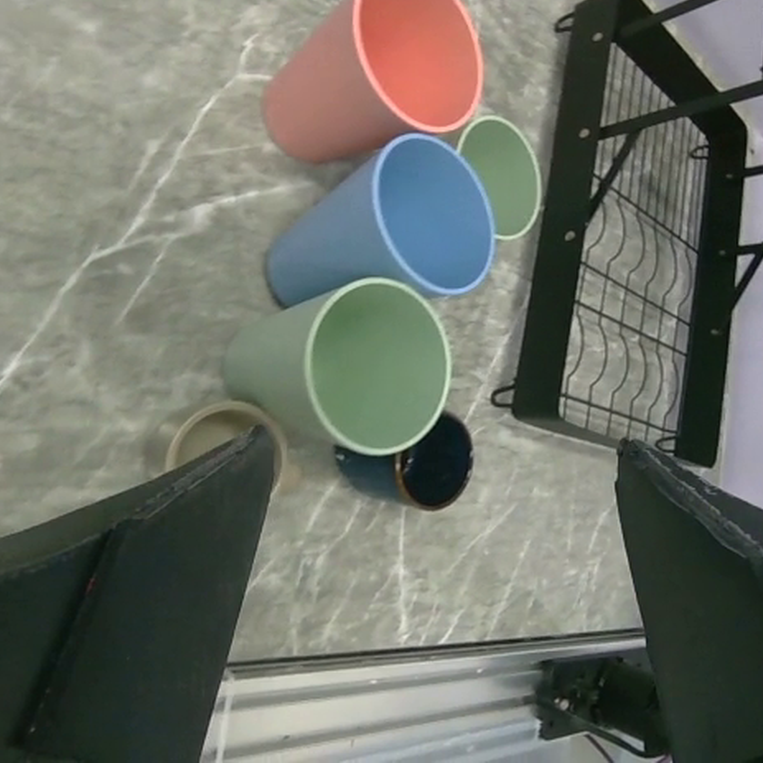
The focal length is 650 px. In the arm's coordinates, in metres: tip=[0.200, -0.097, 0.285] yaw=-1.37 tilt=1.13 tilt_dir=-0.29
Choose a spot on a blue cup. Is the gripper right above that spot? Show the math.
Blue cup: pixel (411, 218)
Spot straight below the gripper: (101, 418)
Offset right in the picture ≈ 0.144 m
Offset up in the picture ≈ 0.122 m
Picture right, in the arm's axes = (cos(yaw), sin(yaw)) = (cos(-1.37), sin(-1.37)) = (0.199, -0.980)
Picture up, in the arm's axes = (-sin(yaw), cos(yaw)) = (0.980, 0.199)
Move = offset right × picture right + offset up × picture up = 0.144 × (0.199, -0.980) + 0.122 × (0.980, 0.199) = (0.148, -0.117) m
Target = tip + move = (0.200, -0.097) + (0.148, -0.117) = (0.348, -0.214) m
Length of the move = √(0.148² + (-0.117)²) = 0.189 m
Lined up (within 0.02 m)? 0.189 ≥ 0.02, so no
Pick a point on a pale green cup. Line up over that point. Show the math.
Pale green cup: pixel (348, 366)
Spot straight below the gripper: (101, 418)
Offset right in the picture ≈ 0.113 m
Offset up in the picture ≈ 0.031 m
Picture right, in the arm's axes = (cos(yaw), sin(yaw)) = (cos(-1.37), sin(-1.37)) = (0.199, -0.980)
Picture up, in the arm's axes = (-sin(yaw), cos(yaw)) = (0.980, 0.199)
Move = offset right × picture right + offset up × picture up = 0.113 × (0.199, -0.980) + 0.031 × (0.980, 0.199) = (0.053, -0.105) m
Target = tip + move = (0.200, -0.097) + (0.053, -0.105) = (0.253, -0.202) m
Length of the move = √(0.053² + (-0.105)²) = 0.118 m
Lined up already (within 0.02 m)? 0.118 ≥ 0.02, so no
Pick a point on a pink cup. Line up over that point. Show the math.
Pink cup: pixel (389, 66)
Spot straight below the gripper: (101, 418)
Offset right in the picture ≈ 0.130 m
Offset up in the picture ≈ 0.214 m
Picture right, in the arm's axes = (cos(yaw), sin(yaw)) = (cos(-1.37), sin(-1.37)) = (0.199, -0.980)
Picture up, in the arm's axes = (-sin(yaw), cos(yaw)) = (0.980, 0.199)
Move = offset right × picture right + offset up × picture up = 0.130 × (0.199, -0.980) + 0.214 × (0.980, 0.199) = (0.236, -0.085) m
Target = tip + move = (0.200, -0.097) + (0.236, -0.085) = (0.436, -0.182) m
Length of the move = √(0.236² + (-0.085)²) = 0.251 m
Lined up already (within 0.02 m)? 0.251 ≥ 0.02, so no
